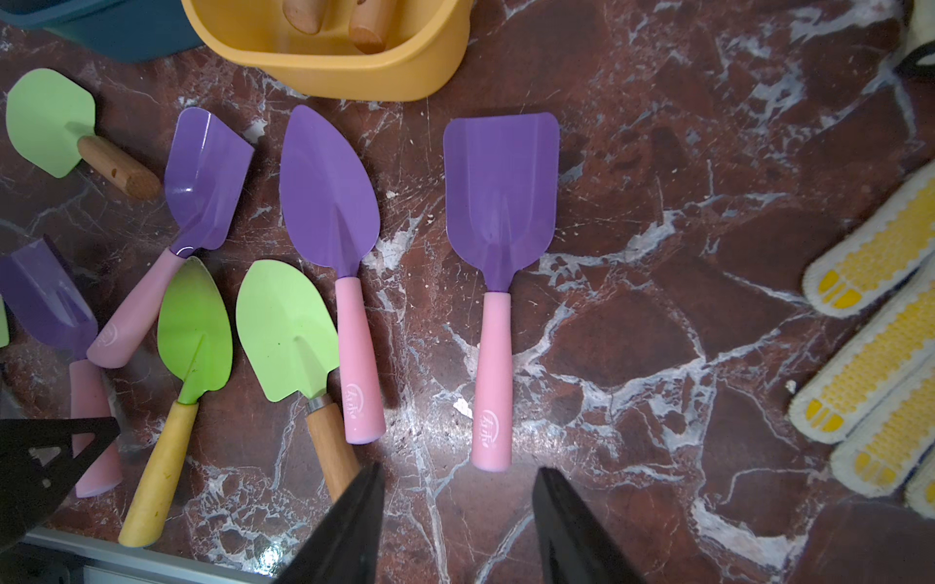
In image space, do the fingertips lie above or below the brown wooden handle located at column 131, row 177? Below.
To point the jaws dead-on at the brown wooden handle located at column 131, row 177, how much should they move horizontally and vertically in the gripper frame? 23.0 centimeters left, then 5.4 centimeters up.
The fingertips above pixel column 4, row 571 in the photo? Yes.
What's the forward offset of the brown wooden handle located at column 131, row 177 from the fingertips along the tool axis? Approx. 17.5 centimeters.
